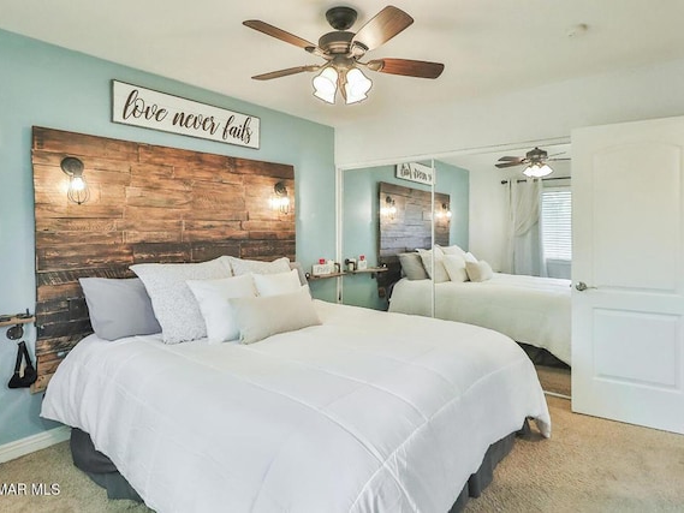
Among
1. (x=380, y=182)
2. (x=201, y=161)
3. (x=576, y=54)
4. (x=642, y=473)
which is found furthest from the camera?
(x=380, y=182)

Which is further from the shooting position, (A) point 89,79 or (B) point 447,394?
(A) point 89,79

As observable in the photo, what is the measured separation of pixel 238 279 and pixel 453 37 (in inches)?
76.6

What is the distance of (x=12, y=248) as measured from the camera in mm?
2425

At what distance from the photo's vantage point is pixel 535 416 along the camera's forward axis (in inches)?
91.4

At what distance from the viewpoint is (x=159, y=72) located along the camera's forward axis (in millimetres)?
2942

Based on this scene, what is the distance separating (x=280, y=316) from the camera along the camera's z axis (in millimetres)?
2449

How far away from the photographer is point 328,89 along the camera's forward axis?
226cm

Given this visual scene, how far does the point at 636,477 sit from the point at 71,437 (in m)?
3.02

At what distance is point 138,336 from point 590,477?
8.38 feet

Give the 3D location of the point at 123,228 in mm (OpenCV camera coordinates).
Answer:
(-1466, -186, 2834)

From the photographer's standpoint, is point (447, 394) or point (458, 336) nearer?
point (447, 394)

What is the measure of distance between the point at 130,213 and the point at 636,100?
352 centimetres

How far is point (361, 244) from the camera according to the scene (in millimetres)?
4261

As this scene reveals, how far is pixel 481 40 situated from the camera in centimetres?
240

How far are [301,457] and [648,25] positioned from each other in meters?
2.76

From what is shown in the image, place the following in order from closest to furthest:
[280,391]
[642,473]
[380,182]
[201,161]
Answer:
1. [280,391]
2. [642,473]
3. [201,161]
4. [380,182]

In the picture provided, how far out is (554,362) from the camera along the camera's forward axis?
10.2 ft

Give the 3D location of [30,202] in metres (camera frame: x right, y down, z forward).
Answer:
(-1.82, -0.32, 2.49)

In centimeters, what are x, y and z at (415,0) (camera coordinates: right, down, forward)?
(36, -125, 201)

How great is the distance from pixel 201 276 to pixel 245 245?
0.84 m

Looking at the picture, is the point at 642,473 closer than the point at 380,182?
Yes

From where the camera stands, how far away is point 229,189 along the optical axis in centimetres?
340
